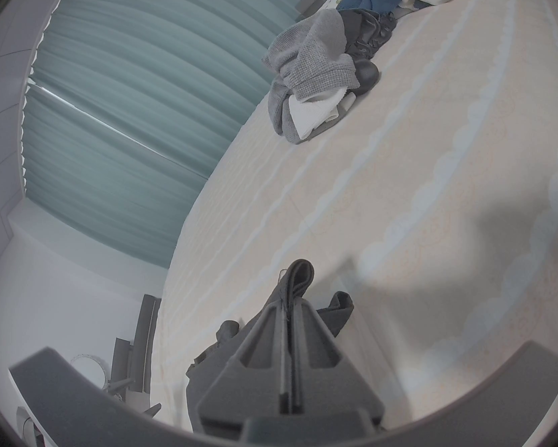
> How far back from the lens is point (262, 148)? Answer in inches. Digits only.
16.5
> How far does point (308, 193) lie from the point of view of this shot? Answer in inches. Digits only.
7.9
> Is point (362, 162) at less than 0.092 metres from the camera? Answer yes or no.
no
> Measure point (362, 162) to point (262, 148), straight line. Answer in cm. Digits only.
32.2
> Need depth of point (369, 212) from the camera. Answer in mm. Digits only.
128
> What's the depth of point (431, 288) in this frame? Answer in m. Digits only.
0.076
